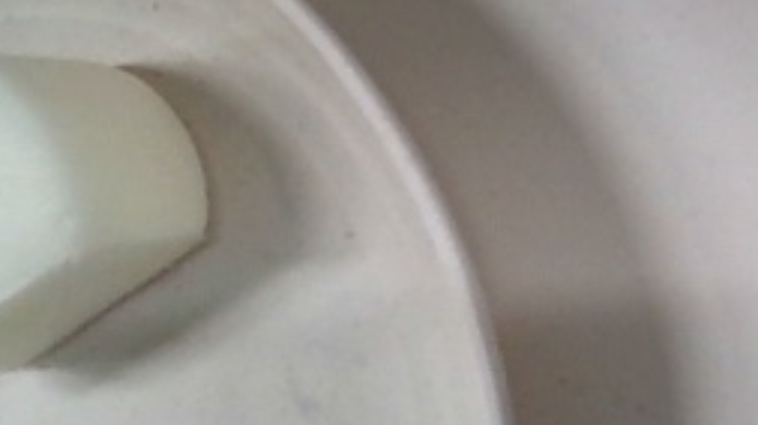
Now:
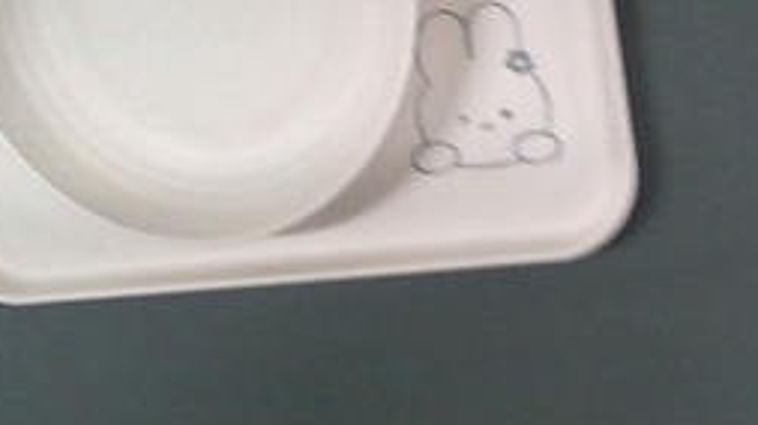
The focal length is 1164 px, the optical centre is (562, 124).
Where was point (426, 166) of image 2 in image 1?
out of view
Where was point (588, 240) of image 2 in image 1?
out of view
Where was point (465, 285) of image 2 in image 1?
out of view
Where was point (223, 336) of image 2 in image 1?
out of view
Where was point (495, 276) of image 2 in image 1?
out of view
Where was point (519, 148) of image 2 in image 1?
out of view
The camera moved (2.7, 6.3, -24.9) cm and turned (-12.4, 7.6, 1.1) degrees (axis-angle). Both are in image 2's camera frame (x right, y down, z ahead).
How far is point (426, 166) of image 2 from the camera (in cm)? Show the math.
In image 1: out of view, so can't triangulate
Depth by eye ~ 44.5 cm
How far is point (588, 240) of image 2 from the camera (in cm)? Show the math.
In image 1: out of view, so can't triangulate
Depth by eye ~ 42.9 cm
